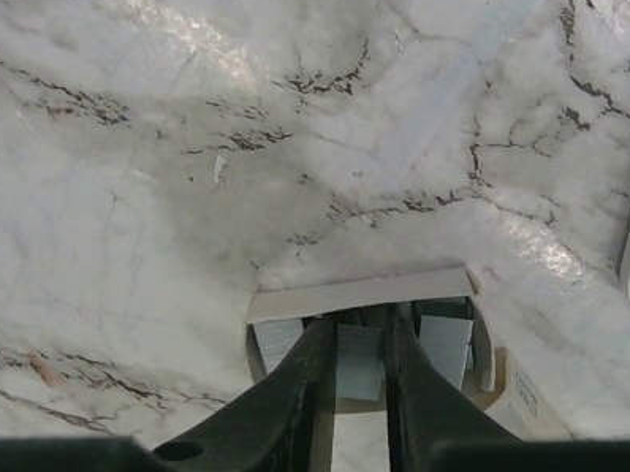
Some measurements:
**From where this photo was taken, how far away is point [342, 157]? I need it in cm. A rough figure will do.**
Approximately 14 cm

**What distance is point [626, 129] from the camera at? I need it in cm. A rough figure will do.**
Approximately 13 cm

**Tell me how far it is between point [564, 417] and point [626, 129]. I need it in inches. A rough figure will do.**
Approximately 3 in

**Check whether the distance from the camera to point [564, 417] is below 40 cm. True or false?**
True

